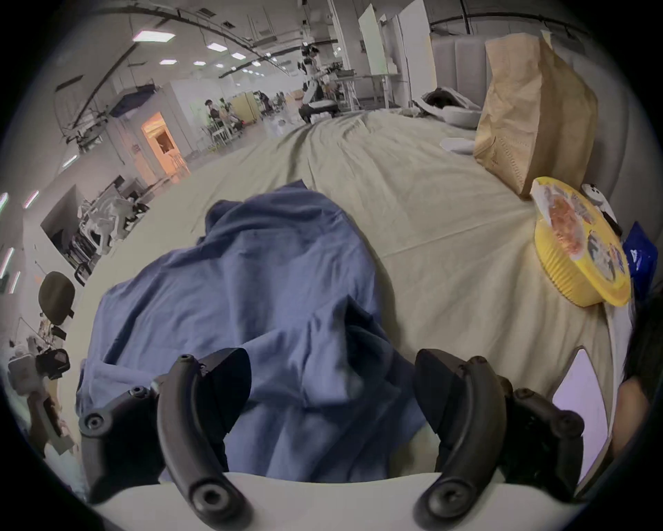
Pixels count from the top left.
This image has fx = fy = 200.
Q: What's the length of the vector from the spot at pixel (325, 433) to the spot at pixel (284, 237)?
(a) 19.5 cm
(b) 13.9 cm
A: a
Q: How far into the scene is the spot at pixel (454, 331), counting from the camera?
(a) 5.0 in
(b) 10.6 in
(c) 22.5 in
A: a
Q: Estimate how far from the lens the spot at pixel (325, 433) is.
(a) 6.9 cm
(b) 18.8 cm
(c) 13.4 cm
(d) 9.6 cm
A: d
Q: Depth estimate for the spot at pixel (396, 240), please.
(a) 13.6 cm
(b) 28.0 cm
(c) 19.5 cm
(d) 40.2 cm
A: c
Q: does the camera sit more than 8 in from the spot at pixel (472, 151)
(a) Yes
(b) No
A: a
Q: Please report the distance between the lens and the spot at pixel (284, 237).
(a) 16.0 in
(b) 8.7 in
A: b
